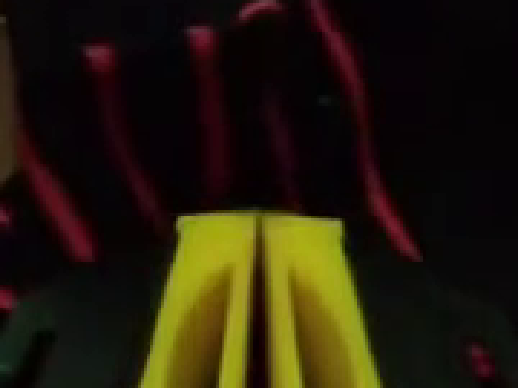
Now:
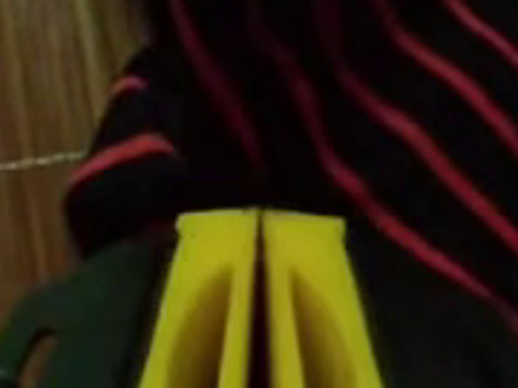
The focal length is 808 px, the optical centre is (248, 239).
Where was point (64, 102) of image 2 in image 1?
out of view
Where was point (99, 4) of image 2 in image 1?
out of view
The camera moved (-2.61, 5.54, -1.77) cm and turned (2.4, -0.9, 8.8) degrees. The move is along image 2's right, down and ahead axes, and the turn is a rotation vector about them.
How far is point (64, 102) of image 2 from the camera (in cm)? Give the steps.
Same point in image 1: out of view, so can't triangulate
Depth by eye ≈ 22.2 cm
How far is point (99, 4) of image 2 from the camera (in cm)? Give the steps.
Same point in image 1: out of view, so can't triangulate
Depth by eye ≈ 23.3 cm
